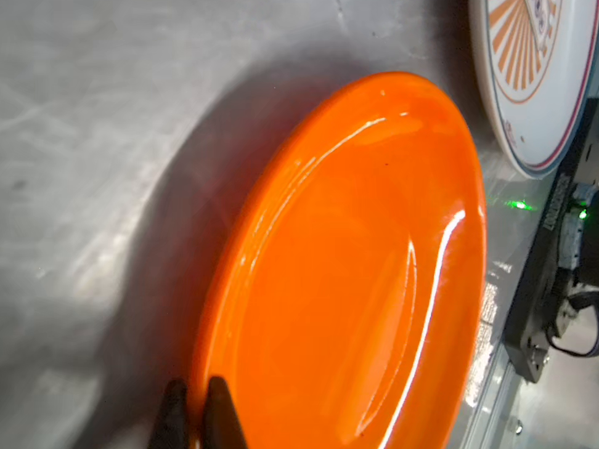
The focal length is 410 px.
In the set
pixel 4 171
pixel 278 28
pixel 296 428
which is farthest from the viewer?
pixel 296 428

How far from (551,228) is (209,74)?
30.1 centimetres

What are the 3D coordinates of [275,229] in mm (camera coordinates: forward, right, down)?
(115, -7, 1)

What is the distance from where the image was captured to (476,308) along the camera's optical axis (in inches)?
8.05

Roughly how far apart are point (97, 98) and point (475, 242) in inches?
6.53

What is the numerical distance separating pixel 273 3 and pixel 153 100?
0.145 feet

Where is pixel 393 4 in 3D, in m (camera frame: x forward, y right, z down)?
(0.148, 0.032, -0.072)

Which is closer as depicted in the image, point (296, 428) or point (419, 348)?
point (296, 428)

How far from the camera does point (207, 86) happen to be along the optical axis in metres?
0.094

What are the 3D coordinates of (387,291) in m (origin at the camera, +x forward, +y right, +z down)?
(0.171, 0.030, 0.022)

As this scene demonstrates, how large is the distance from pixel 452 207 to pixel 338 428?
89mm

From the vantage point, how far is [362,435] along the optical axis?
0.176 meters

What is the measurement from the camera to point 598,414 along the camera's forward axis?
2.149 feet

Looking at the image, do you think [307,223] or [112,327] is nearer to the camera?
[112,327]

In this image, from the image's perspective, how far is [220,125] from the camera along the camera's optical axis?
0.099 meters

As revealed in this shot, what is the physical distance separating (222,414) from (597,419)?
0.708 m

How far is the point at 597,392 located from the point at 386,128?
61.8 centimetres

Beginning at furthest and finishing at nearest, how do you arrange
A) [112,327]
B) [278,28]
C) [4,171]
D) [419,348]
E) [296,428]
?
[419,348] > [296,428] > [278,28] > [112,327] > [4,171]

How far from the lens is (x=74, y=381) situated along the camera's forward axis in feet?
0.271

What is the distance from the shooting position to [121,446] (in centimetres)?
9.6

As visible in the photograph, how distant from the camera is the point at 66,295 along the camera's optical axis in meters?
0.077

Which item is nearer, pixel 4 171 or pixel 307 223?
pixel 4 171

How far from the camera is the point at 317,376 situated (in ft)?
0.479
